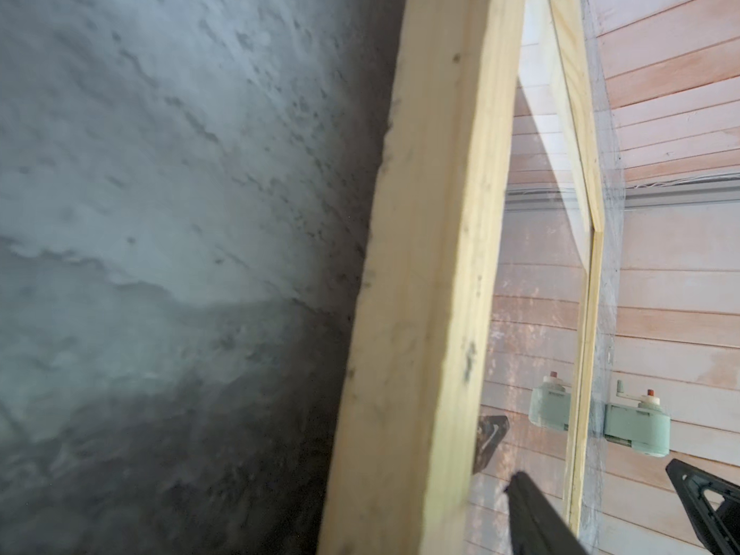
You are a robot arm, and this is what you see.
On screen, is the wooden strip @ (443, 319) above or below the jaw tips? above
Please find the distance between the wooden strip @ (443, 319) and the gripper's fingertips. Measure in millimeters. 53 mm
